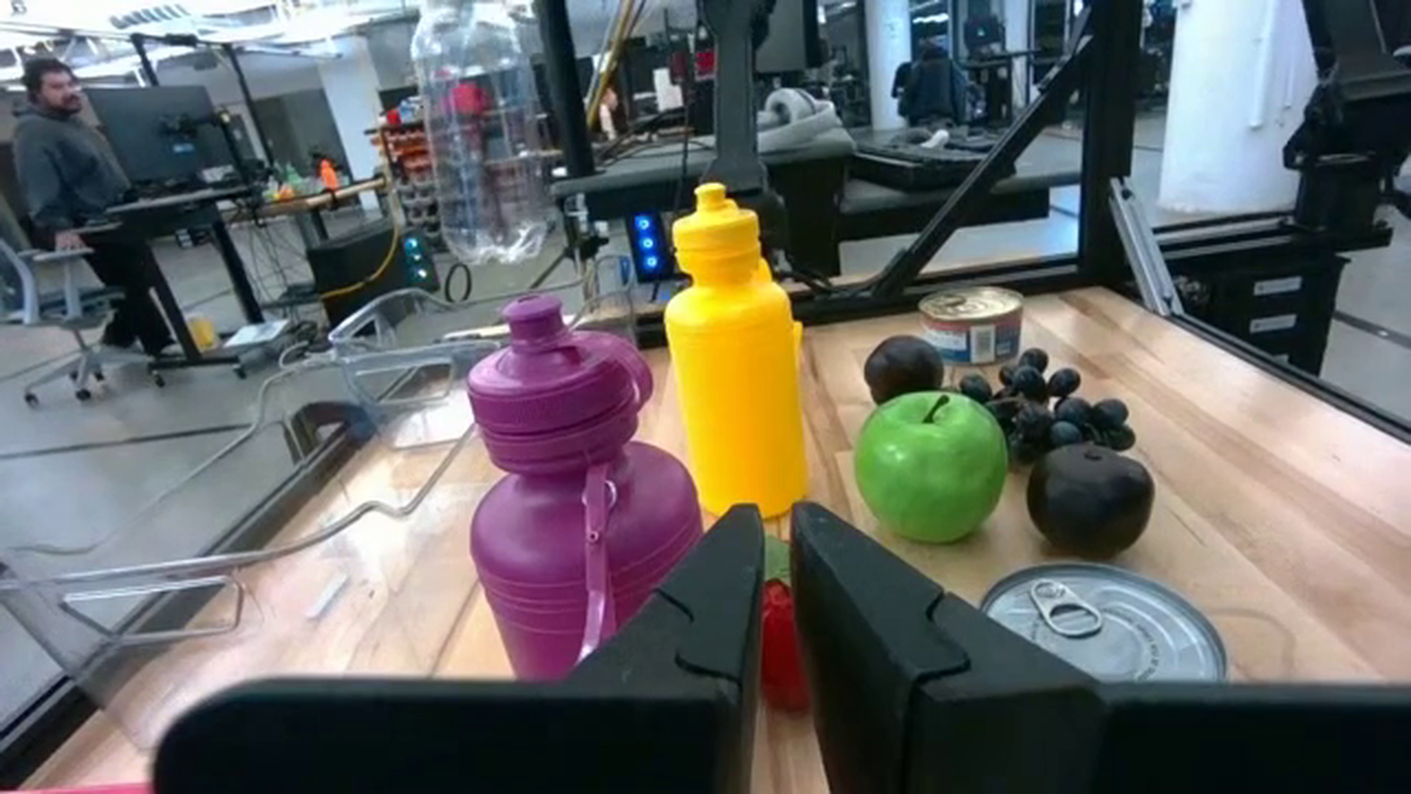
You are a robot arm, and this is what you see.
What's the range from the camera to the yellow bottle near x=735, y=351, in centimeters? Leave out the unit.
38.9
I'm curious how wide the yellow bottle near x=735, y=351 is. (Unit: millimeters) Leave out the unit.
75
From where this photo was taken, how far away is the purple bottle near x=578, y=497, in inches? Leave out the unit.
7.9
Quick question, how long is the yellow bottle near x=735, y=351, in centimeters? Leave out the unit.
19.5
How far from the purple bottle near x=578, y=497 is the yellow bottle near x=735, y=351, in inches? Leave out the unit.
8.0
